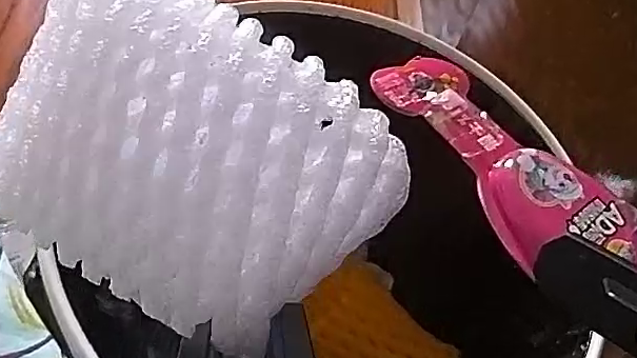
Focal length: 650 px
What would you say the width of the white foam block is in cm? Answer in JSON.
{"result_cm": 6.9}
